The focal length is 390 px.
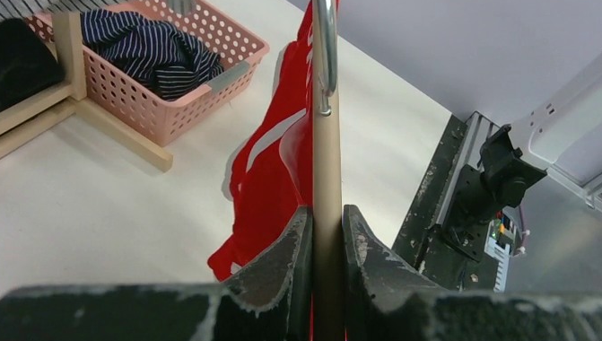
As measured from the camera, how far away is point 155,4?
2.031 feet

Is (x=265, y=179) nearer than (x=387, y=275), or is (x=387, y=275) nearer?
(x=387, y=275)

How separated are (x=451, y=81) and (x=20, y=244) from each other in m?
0.783

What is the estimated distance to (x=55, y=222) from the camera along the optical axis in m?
0.398

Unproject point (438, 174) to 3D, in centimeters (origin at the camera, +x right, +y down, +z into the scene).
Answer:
(23.9, 0.7, 65.6)

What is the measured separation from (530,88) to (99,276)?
80.0cm

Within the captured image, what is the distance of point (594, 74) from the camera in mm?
422

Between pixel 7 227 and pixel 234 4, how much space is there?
55.3 centimetres

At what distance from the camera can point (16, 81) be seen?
1.294ft

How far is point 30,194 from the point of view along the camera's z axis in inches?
16.02

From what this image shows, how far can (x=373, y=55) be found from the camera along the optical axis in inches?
34.66

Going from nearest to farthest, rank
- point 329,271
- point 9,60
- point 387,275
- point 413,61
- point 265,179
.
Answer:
point 387,275 → point 329,271 → point 265,179 → point 9,60 → point 413,61

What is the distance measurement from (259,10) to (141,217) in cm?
51.8

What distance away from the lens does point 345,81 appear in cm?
72.8

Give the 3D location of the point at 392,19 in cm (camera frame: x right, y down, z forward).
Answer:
(19.8, -32.6, 81.3)

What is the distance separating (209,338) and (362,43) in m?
0.905

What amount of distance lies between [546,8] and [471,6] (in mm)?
133

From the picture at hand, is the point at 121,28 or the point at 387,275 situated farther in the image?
the point at 121,28

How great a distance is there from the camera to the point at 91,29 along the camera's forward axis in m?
0.489

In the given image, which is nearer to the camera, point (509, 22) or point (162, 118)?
point (162, 118)

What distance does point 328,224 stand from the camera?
0.124 metres

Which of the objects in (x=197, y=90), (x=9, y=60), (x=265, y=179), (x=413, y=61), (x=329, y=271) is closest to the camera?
(x=329, y=271)

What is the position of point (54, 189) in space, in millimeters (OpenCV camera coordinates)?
(-252, 19, 418)
